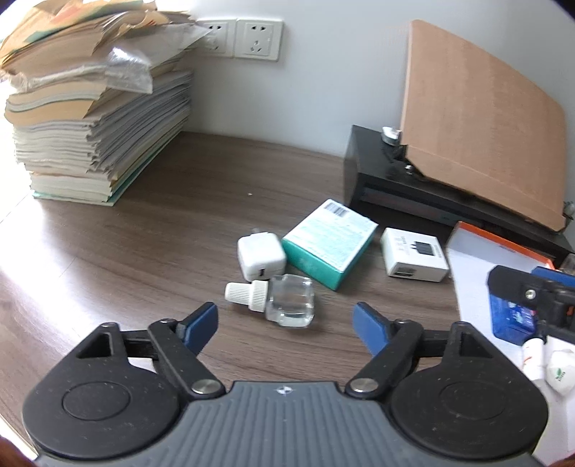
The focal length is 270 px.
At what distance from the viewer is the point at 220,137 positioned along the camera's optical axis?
20.01 inches

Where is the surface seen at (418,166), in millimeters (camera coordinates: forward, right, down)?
(310, 173, -102)

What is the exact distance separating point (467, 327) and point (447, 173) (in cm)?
29.8

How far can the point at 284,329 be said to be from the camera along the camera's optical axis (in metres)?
0.234

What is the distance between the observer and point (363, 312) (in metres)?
0.125

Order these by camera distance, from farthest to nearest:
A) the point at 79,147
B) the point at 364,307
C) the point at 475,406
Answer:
the point at 79,147 > the point at 364,307 > the point at 475,406

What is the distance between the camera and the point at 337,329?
9.50 inches

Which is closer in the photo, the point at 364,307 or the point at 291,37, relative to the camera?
the point at 364,307

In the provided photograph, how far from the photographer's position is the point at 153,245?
11.15 inches

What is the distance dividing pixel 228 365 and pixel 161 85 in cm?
41.5

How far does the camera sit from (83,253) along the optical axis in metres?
0.256

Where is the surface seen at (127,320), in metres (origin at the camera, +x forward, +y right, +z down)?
(0.213, -0.149, 0.071)

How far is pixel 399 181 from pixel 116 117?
372 mm

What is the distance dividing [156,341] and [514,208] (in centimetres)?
47.0

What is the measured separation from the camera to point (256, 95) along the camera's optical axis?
462 mm

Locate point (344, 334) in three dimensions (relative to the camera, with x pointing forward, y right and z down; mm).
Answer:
(237, 54, 84)

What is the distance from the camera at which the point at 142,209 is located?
0.323 m

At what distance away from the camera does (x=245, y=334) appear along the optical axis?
22.6 cm

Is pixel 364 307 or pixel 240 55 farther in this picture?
pixel 240 55

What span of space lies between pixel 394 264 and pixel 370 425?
261 mm

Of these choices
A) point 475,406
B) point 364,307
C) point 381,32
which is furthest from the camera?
point 381,32

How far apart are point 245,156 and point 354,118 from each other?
0.718ft

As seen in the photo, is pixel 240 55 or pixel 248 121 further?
pixel 248 121
